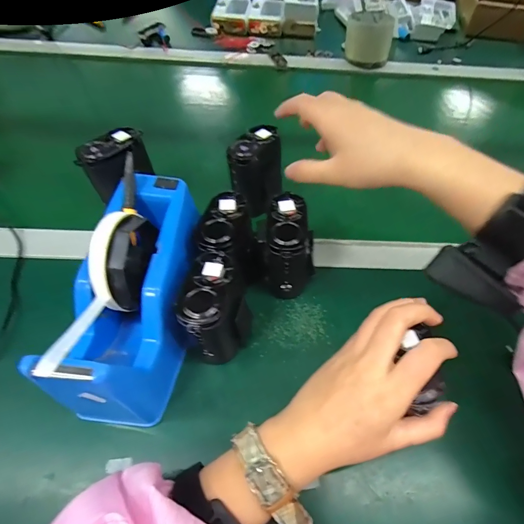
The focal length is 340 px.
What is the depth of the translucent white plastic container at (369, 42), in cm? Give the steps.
Endpoints: (369, 11), (369, 68)
True size ≈ 10.4 cm
Apparent size = 68 - 11 = 57 px
Distance = focal length · true size / apparent size = 340 · 10.4 / 57 = 62.0 cm
